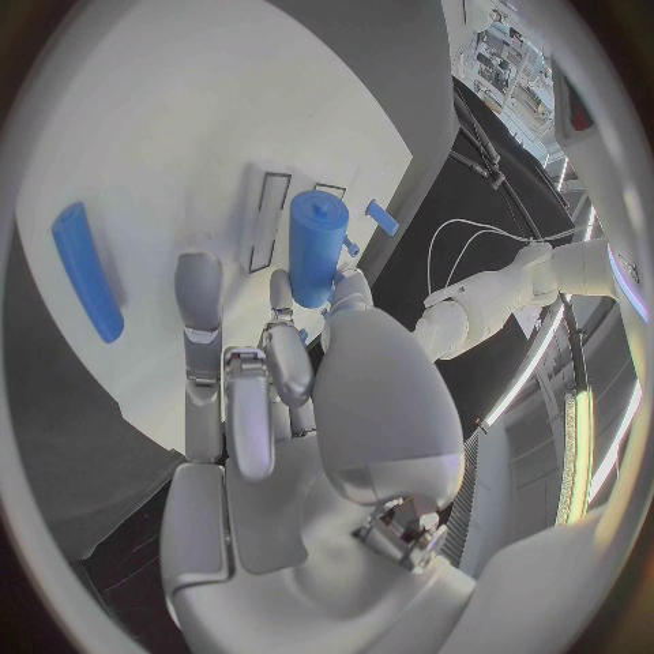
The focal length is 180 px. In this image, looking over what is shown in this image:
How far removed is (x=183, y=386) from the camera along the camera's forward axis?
14.1 cm

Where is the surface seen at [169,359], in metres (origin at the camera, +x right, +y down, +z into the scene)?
(-0.112, 0.020, 0.109)

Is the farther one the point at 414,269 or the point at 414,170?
the point at 414,269

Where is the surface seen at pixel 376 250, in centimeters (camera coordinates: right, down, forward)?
(14.1, -15.2, 43.2)

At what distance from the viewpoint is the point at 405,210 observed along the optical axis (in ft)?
1.352

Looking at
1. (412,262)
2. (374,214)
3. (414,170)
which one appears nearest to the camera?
(374,214)

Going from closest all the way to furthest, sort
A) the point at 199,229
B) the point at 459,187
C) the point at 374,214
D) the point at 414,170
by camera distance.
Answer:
the point at 199,229 → the point at 374,214 → the point at 414,170 → the point at 459,187

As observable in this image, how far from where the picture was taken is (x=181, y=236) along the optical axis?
7.3cm

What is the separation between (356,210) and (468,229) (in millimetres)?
608

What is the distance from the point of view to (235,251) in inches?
4.25

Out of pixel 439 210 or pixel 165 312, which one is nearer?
pixel 165 312

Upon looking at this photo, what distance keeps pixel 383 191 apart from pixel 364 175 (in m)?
0.076

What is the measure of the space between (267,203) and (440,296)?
1.120 feet

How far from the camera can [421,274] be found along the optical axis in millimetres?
662

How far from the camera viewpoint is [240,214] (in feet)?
0.309

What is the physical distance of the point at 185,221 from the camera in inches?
2.76

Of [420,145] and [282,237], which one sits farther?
[420,145]

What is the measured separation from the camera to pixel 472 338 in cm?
26.5

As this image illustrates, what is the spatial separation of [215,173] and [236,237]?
38 millimetres

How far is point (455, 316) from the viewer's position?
26.5 cm

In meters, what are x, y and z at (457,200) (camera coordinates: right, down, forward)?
(0.490, -0.358, 0.490)

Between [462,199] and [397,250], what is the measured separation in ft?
1.004
